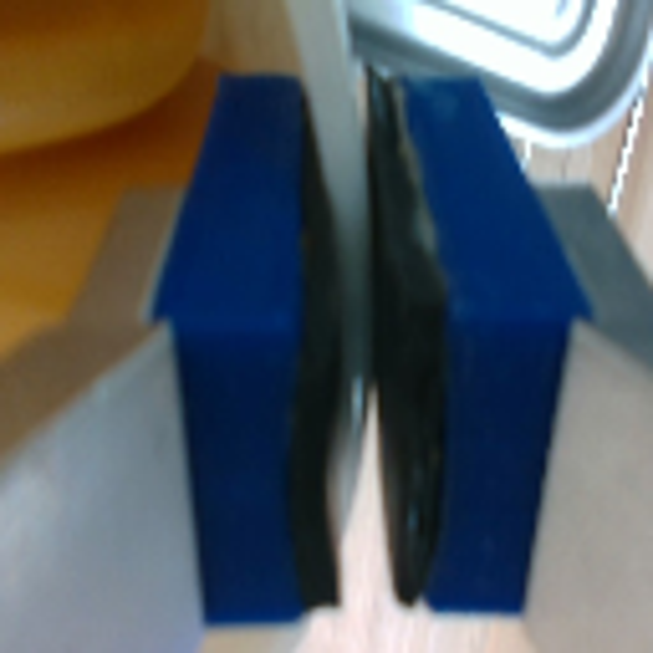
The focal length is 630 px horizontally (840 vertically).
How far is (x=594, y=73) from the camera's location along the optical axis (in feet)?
1.024

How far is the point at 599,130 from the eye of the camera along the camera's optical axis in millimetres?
305

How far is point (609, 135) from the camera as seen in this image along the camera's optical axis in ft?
1.017

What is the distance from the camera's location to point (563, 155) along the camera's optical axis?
31.0cm

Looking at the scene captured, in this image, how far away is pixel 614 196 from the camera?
0.313 metres

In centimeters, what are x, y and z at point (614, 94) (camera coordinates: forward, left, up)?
(30.5, -13.8, 8.3)

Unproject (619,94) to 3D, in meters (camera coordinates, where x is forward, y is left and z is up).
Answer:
(0.303, -0.139, 0.082)

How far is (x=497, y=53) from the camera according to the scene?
310 mm

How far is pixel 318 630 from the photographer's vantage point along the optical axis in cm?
35.9

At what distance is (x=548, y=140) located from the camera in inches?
11.75

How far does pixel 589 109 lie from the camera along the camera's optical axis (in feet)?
1.010

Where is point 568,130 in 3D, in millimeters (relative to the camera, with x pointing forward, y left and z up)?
(304, -116, 70)
